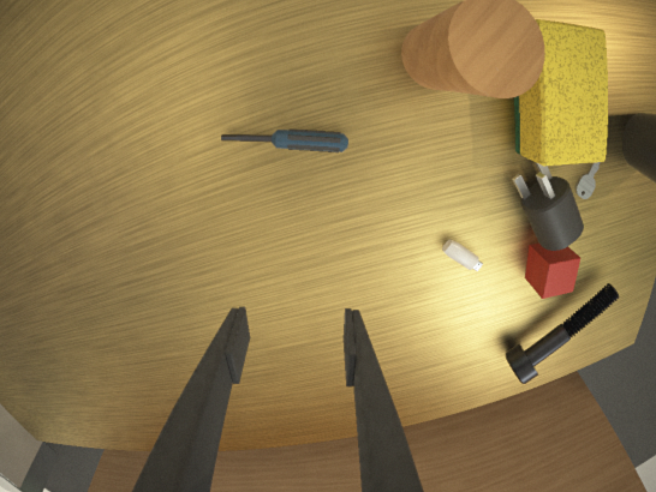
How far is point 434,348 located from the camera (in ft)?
0.949

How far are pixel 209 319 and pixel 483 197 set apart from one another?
9.28 inches

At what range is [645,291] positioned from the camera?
270 mm

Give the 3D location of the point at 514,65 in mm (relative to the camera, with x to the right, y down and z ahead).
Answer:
(74, -73, 110)

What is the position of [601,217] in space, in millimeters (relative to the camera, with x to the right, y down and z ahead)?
(237, -27, 230)

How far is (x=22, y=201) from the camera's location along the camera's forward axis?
21.6cm

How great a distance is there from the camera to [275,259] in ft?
0.806

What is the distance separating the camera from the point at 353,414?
33.3 cm

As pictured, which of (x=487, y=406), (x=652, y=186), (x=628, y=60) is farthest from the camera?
(x=487, y=406)

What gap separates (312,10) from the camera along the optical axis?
16.9cm

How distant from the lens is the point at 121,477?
21.12 inches

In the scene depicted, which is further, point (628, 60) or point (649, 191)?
point (649, 191)

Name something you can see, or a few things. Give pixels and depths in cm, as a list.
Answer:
- bolt (559,335): 25.8 cm
- plug (461,255): 23.6 cm
- key (586,181): 21.3 cm
- block (552,270): 21.5 cm
- cylinder (477,48): 10.8 cm
- screwdriver (297,139): 19.5 cm

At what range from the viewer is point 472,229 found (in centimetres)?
23.6

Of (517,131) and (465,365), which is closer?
(517,131)

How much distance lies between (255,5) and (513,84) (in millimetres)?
151

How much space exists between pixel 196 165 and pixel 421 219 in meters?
0.158

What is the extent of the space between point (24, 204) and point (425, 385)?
41.9 centimetres
